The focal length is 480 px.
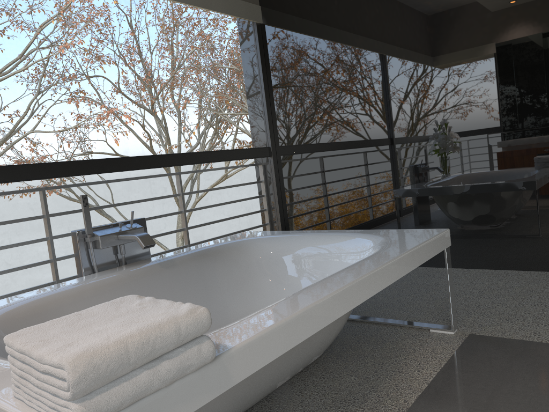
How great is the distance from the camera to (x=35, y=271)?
12.6 feet

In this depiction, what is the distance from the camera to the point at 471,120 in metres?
3.29

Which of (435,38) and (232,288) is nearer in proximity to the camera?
(232,288)

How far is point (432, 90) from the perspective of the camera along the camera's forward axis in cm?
342

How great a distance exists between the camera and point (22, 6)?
169 inches

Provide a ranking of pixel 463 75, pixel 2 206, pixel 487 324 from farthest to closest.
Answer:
pixel 2 206
pixel 463 75
pixel 487 324

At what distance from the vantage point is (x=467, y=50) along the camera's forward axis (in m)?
3.25

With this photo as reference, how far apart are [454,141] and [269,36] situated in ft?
6.20

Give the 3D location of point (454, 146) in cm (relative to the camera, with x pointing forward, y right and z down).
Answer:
(338, 128, -39)

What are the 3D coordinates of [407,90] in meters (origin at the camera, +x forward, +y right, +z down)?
(3.53, 0.99, -0.82)

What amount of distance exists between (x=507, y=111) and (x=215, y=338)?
9.04ft

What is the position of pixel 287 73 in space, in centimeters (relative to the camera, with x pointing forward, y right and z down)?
(417, 11, -112)

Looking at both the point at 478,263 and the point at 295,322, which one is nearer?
the point at 295,322

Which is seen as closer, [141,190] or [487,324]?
[487,324]

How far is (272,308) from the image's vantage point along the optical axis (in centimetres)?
137

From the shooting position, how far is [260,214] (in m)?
6.21

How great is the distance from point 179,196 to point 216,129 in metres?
11.3

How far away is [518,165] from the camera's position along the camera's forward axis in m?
3.15

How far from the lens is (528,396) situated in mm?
1666

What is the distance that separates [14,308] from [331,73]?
2938 mm

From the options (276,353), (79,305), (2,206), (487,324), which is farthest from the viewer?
(2,206)

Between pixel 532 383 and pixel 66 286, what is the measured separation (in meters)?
1.89

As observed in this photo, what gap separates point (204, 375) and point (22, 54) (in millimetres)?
15037
